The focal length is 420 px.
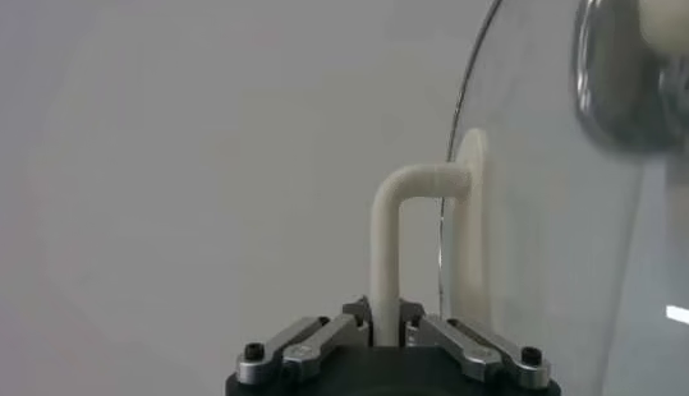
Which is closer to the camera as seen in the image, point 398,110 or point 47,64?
point 398,110

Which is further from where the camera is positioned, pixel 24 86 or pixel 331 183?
pixel 24 86

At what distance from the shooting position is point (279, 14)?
59.2 centimetres

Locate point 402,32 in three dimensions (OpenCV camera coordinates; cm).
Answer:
(8.0, -22.7, 57.7)

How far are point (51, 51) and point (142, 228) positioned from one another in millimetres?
291

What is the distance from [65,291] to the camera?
61.7 centimetres

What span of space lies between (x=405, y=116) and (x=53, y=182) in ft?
1.688

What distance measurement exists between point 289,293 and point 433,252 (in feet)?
0.678

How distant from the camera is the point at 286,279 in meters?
0.584

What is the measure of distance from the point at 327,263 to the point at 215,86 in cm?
29.4

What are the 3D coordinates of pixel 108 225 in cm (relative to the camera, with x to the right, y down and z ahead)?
(-33.7, 4.0, 61.5)

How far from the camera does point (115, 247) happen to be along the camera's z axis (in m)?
0.610

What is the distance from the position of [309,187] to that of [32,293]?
1.414ft

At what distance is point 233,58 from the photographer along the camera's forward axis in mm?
597

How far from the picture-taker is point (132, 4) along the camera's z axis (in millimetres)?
616

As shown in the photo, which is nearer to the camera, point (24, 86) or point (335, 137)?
point (335, 137)

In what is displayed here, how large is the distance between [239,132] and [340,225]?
0.192 meters

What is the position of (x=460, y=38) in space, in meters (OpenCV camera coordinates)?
(0.160, -0.217, 0.569)

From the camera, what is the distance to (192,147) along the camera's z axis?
601 millimetres

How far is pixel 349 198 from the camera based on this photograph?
0.579m

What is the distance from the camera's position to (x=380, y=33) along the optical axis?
57.9cm
